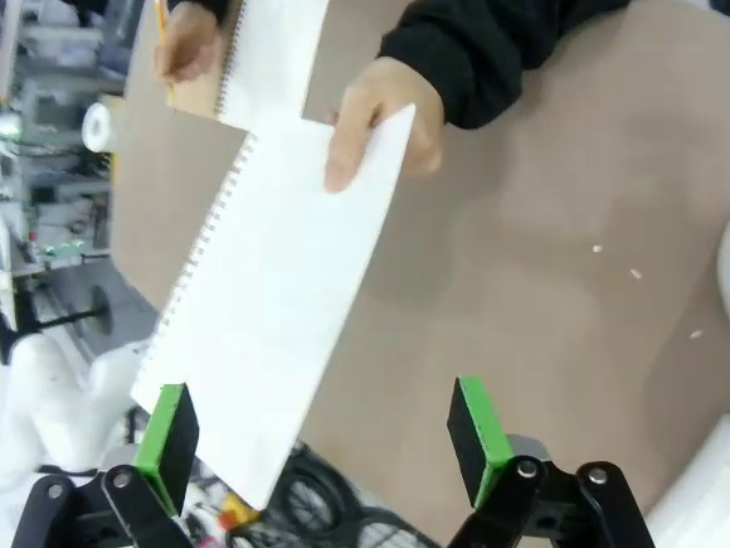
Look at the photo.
Q: which of the surface at (96,111) and the surface at (27,253) does the camera see from farther away
A: surface at (27,253)
Q: Report the depth value at the surface at (194,238). Measure in cm.
A: 62.7
Q: Say the depth of the surface at (137,519). Measure in cm.
A: 7.4
Q: The surface at (137,519) from the surface at (194,238), distance, in cm?
A: 59.7
Q: Estimate the camera's range to the surface at (87,284). Measure in cm.
A: 296.3
Q: how about the surface at (592,62), is it farther than 50 cm from the camera
Return a boolean.
A: False
